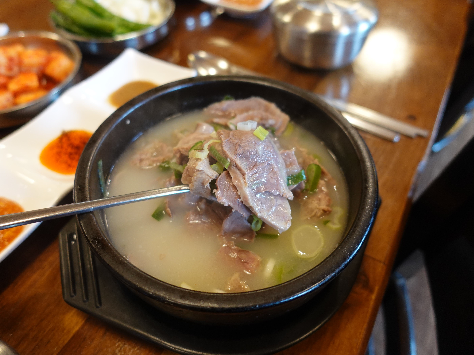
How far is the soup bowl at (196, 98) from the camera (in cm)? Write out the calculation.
Opposite edges: (73, 197), (378, 197)
Real size across the view ≈ 18.7 cm
Size in the image = 378 - 73 = 305 px
Focal length ≈ 360 px
Depth = focal length * real size / size in the image = 360 * 18.7 / 305 = 22.1 cm
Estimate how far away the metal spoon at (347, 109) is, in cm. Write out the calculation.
Opposite edges: (188, 55), (424, 136)
Real size across the view ≈ 23.6 cm
Size in the image = sqrt((424 - 188)^2 + (136 - 55)^2) = 250 px
Depth = focal length * real size / size in the image = 360 * 23.6 / 250 = 34.0 cm
